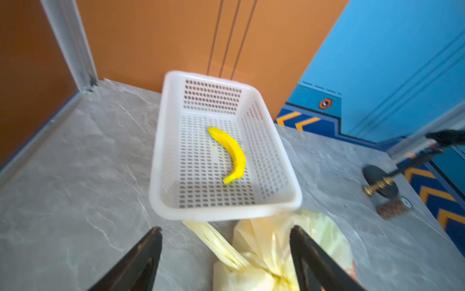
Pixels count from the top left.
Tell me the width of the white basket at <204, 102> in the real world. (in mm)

264 millimeters

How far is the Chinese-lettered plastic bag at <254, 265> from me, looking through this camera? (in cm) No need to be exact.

24 centimeters

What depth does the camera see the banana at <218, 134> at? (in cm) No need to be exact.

44 centimeters

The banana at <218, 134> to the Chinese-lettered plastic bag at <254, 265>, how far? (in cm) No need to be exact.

28 centimeters

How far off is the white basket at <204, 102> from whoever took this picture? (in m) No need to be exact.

0.49 meters

